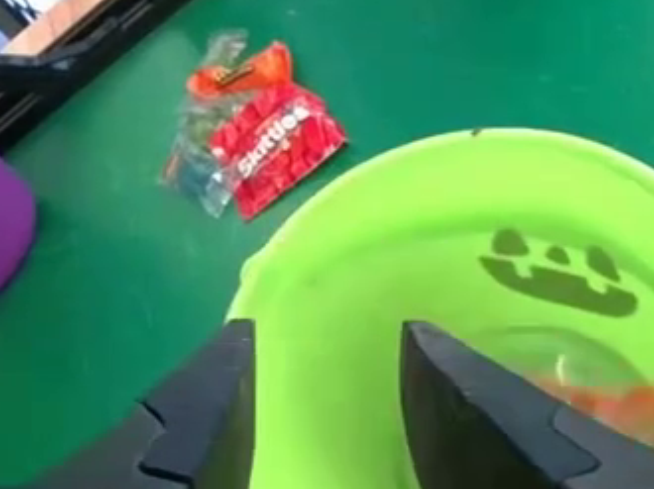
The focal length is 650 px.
the red packet @ column 282, row 135 grasp width: 0.08 metres.
the red packet @ column 282, row 135 observed depth: 0.40 metres.
